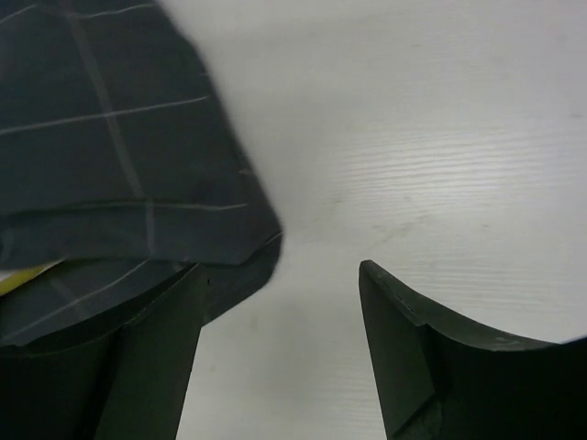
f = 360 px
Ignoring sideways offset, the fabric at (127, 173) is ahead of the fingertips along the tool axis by 11.8 cm.
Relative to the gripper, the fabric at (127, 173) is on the left.
